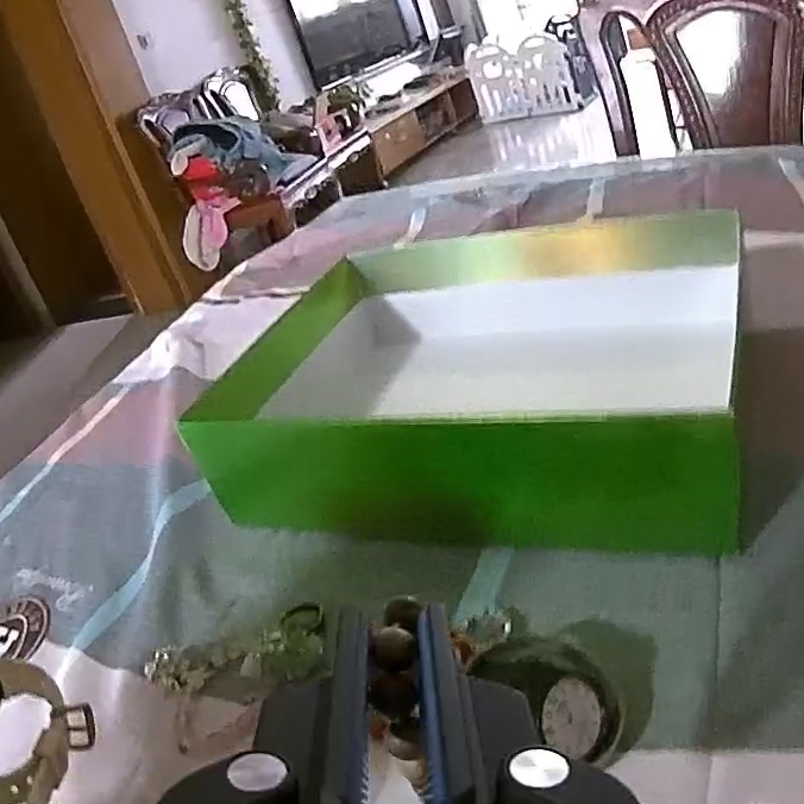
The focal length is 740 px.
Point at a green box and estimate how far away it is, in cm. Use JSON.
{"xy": [536, 385], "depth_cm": 42.6}
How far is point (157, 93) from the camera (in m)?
3.190
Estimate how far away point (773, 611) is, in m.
0.249
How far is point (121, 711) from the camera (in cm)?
31.5
